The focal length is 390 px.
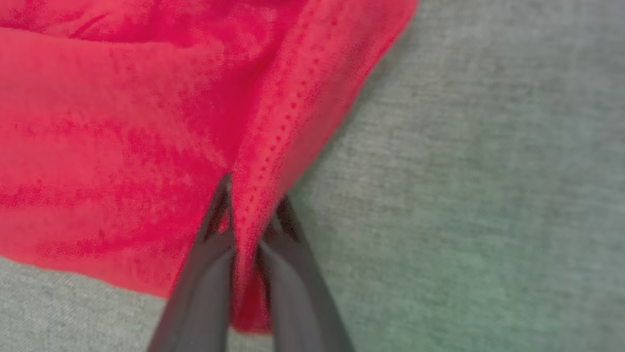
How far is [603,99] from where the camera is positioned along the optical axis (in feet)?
0.286

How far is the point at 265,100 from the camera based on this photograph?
3.43 inches

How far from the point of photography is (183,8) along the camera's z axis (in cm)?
8.7

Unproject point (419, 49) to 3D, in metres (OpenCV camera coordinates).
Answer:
(0.023, -0.028, 0.089)

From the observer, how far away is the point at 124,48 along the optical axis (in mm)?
90

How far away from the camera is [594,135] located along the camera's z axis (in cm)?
8.8

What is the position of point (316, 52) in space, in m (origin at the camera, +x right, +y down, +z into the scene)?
(0.001, -0.026, 0.082)

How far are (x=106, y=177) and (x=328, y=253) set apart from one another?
0.063 metres

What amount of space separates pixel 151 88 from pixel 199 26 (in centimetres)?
1.9

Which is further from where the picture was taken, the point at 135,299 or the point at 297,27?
the point at 135,299

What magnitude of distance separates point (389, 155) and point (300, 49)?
3.1 centimetres

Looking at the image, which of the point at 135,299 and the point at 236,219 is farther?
the point at 135,299

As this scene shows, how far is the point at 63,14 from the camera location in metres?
0.095

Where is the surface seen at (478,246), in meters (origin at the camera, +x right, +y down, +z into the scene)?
(0.036, 0.016, 0.093)

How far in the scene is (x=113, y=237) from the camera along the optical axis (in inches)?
4.00

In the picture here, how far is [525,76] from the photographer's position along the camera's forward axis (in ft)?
0.287

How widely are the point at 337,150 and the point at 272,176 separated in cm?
1.8

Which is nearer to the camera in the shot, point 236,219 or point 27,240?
point 236,219

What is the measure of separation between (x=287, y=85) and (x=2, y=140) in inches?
3.51

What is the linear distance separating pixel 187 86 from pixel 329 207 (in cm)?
4.5

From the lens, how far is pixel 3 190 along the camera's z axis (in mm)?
103
